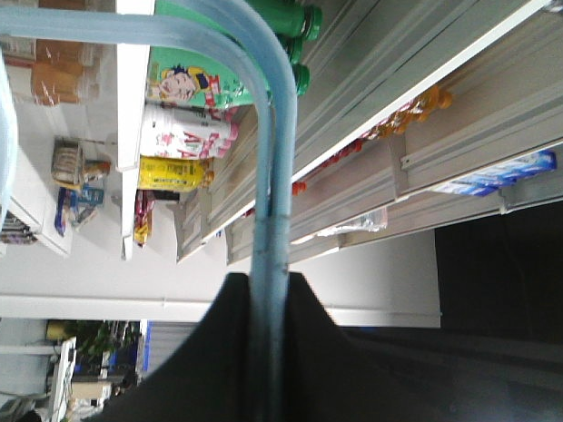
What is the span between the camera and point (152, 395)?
6.6 cm

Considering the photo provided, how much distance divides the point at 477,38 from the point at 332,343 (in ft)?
1.267

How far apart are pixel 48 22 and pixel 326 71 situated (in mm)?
628

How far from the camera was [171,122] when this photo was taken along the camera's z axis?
0.773 m

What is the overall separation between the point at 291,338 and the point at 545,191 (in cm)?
109.2

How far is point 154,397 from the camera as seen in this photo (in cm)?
6.5

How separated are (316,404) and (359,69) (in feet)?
1.928

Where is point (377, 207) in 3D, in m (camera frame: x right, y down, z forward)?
(0.234, -0.009, 1.105)

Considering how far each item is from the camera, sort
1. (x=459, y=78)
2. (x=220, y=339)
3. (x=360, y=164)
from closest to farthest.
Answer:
(x=220, y=339) → (x=459, y=78) → (x=360, y=164)

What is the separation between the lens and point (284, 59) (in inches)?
4.18

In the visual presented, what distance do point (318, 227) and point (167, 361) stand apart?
1362mm

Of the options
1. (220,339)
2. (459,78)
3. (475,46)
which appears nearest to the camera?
(220,339)

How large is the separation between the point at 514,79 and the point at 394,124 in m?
0.202

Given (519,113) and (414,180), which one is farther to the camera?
(414,180)

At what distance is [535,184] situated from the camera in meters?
1.037

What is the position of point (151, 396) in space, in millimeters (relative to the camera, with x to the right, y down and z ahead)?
(-19, 27, 66)

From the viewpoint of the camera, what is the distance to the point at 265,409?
0.297 feet

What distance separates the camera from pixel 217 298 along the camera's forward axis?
0.100 meters

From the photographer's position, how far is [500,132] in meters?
0.758

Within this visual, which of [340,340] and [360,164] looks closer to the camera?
[340,340]

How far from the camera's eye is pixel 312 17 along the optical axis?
55.2 cm

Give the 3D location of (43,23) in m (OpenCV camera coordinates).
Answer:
(-0.064, -0.051, 0.118)

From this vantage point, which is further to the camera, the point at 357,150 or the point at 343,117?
the point at 357,150
